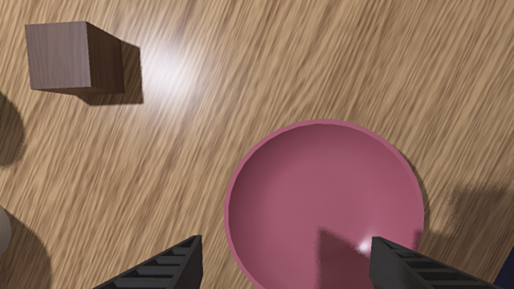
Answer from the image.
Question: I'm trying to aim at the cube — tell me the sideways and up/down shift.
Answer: Adjust 12.0 centimetres to the left and 7.6 centimetres up.

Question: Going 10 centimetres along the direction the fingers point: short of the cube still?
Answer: no

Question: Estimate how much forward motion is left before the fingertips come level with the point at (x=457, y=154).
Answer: About 10.2 centimetres.

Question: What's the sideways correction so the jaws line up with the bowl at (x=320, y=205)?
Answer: From here, 3.4 centimetres to the right.

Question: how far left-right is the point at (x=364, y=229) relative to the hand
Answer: That's 6.4 centimetres to the right.

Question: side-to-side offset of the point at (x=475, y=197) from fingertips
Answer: From here, 14.1 centimetres to the right.

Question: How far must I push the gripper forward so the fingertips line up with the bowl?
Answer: Around 9.9 centimetres forward.

